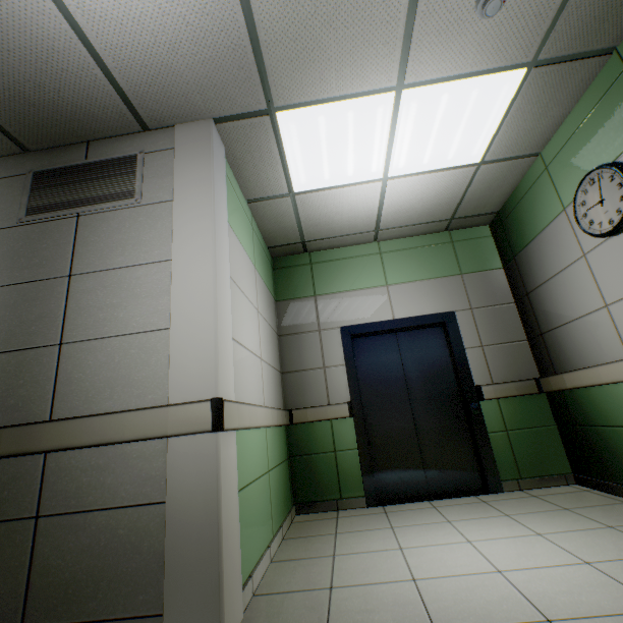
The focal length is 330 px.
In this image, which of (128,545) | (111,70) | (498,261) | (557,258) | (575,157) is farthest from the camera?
(498,261)

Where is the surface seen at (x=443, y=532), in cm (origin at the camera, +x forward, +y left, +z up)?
(261, -106, -178)

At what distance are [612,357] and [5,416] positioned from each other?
4563mm

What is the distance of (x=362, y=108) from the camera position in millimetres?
2629

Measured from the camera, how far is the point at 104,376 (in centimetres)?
201

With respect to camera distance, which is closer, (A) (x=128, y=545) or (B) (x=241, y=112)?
(A) (x=128, y=545)

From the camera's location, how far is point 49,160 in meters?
2.63

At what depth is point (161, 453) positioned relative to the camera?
183cm

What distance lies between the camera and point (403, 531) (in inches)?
108

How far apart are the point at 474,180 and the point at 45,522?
4584mm

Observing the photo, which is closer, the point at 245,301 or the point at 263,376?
the point at 245,301

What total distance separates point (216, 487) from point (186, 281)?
4.05 feet

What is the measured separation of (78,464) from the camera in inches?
73.1

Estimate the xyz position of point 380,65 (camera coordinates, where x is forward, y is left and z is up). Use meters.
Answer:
(2.32, -0.49, 1.75)

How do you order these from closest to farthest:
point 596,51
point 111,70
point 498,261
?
point 111,70 < point 596,51 < point 498,261

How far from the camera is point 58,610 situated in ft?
5.39

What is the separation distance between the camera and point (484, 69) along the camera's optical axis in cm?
244

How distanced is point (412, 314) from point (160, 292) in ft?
10.4

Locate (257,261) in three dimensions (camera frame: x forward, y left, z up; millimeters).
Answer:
(3658, 610, 565)

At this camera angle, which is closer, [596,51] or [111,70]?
[111,70]

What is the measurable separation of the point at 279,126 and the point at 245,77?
46 centimetres

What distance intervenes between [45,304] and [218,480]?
1678 mm

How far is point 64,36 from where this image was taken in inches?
77.0
